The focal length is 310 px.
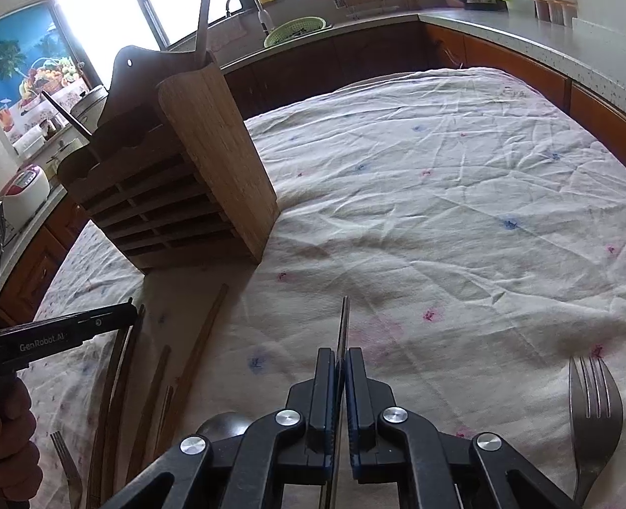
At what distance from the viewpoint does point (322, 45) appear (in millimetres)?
1014

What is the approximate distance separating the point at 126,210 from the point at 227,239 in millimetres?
87

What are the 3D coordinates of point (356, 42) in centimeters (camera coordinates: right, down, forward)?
(15.3, -84.1, 99.1)

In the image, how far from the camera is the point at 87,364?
210 mm

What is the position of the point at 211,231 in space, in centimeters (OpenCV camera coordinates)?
(-6.9, -1.6, 20.1)

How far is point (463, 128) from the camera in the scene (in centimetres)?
25.0

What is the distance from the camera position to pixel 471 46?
555 mm

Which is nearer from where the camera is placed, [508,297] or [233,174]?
[508,297]

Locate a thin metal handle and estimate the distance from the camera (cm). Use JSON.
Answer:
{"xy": [343, 329], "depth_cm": 14.9}

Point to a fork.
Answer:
(596, 414)

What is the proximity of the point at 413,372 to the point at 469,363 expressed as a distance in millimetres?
27

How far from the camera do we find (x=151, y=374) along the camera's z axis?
178 millimetres

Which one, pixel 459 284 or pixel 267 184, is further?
pixel 267 184

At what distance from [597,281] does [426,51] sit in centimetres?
121.7

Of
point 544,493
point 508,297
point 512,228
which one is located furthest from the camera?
point 512,228

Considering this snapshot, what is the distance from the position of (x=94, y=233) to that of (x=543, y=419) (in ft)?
1.936

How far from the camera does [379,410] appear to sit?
7.7 cm

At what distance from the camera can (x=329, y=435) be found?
0.068 metres

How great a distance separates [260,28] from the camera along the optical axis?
135.7 cm
